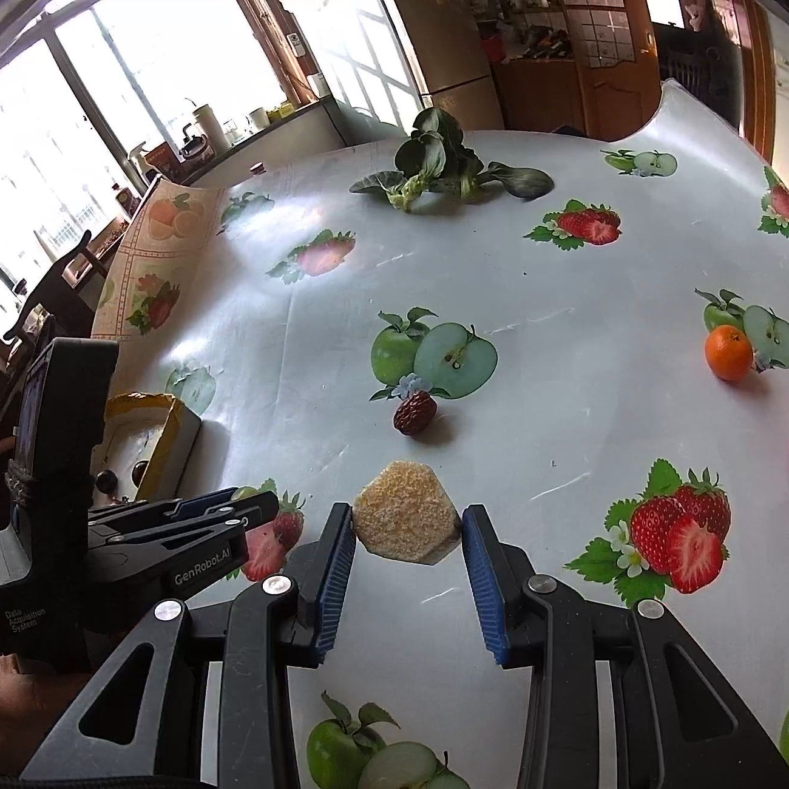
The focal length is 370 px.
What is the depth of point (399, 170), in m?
0.343
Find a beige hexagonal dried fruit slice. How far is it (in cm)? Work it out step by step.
Location: (403, 519)
Endpoints: (364, 547), (445, 490)
Size in the image = sqrt((445 - 364)^2 + (547 - 490)^2) = 99 px
Real size: about 3.3 cm
Distance = focal length * real size / size in the image = 370 * 3.3 / 99 = 12.3 cm
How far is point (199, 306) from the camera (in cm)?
37.9
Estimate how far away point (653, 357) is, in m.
0.205
